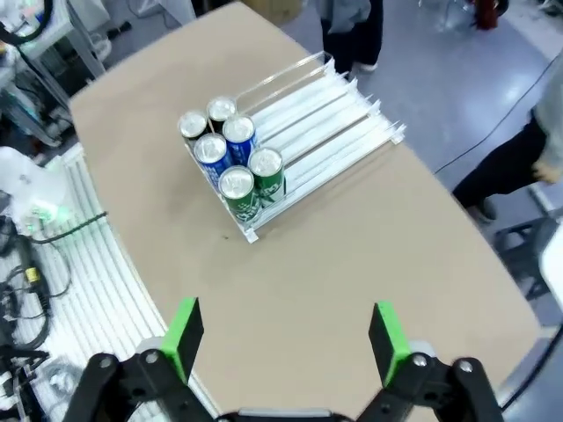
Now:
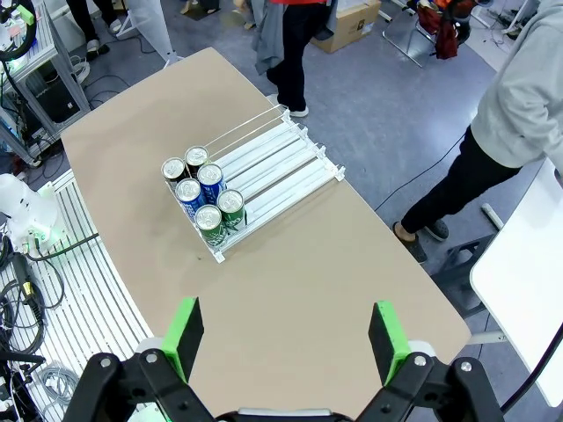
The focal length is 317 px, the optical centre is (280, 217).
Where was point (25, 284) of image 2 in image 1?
[30, 270]
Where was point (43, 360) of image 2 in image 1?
[47, 355]
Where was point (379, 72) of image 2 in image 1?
[418, 42]
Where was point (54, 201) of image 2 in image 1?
[61, 177]
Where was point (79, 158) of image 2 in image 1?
[87, 125]
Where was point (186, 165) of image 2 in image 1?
[209, 121]
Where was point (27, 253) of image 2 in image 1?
[31, 236]
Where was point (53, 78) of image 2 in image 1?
[73, 58]
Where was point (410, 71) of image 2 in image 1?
[450, 41]
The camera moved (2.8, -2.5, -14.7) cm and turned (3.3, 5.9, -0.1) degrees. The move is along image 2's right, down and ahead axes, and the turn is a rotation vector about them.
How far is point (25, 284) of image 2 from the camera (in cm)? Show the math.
Match in image 1: (30, 270)
Lens distortion: too large to triangulate
Depth by eye: about 72.6 cm
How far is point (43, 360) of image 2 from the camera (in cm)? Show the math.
Match in image 1: (47, 355)
Lens distortion: too large to triangulate
Depth by eye: about 64.1 cm
